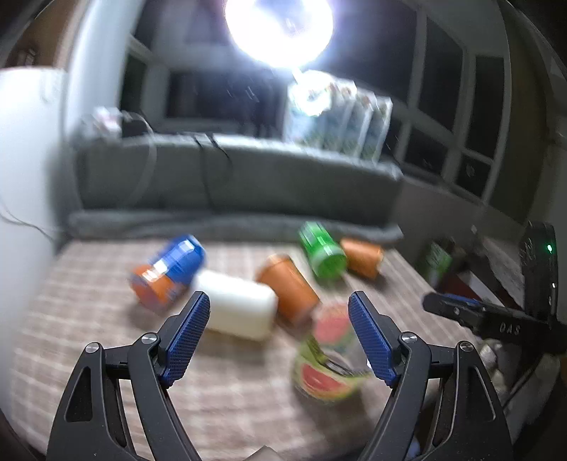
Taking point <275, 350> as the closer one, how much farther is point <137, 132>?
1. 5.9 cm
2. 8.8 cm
2. 8.8 cm
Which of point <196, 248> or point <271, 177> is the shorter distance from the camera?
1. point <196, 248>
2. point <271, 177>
1. point <196, 248>
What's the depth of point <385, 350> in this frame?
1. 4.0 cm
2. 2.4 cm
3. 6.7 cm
3. 6.7 cm
